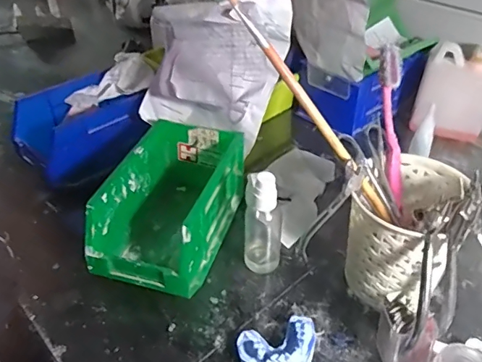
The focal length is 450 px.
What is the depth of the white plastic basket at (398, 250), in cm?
39.6
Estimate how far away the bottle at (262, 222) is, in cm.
42.7
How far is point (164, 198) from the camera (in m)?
0.417
